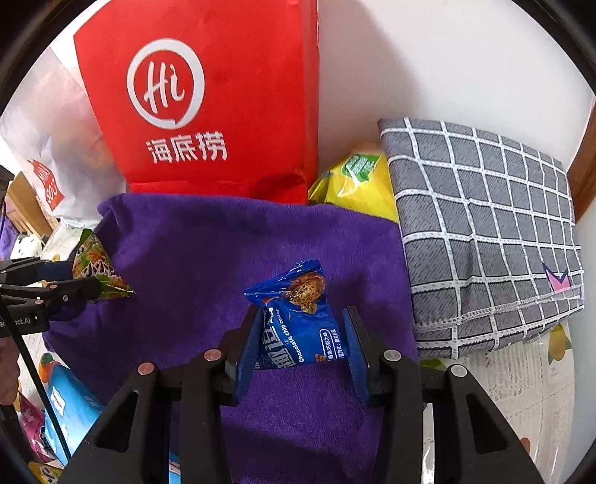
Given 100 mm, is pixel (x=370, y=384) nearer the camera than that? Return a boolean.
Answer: true
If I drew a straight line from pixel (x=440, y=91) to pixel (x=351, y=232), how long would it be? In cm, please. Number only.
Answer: 20.7
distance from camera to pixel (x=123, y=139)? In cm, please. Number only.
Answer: 16.3
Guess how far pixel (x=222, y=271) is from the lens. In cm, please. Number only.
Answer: 19.5
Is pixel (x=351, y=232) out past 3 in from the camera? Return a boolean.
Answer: true
